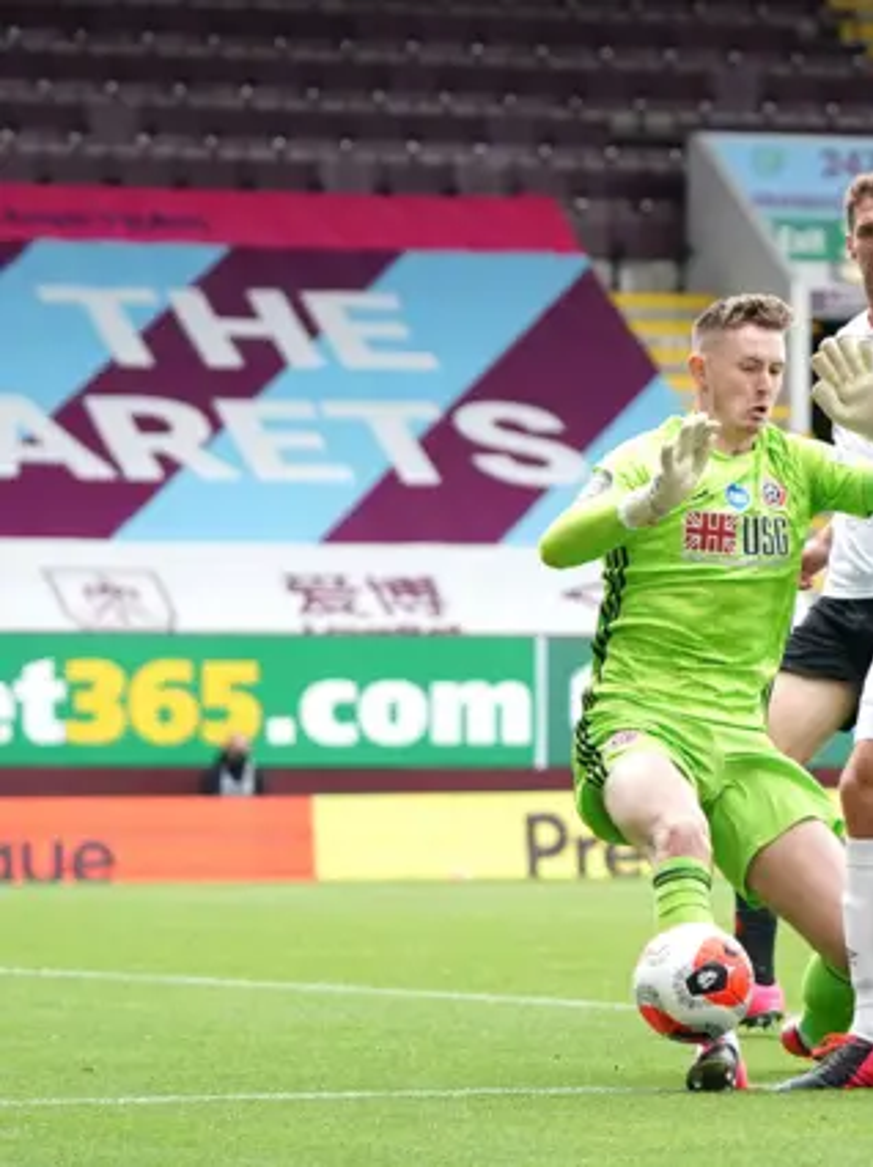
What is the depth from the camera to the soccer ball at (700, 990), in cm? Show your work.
Opposite edges: (632, 983), (754, 983)
True size across the view ≈ 26.2 cm
Apparent size = 754 - 632 = 122 px
Focal length ≈ 7340 px
Distance = focal length · true size / apparent size = 7340 · 26.2 / 122 = 1576.3 cm
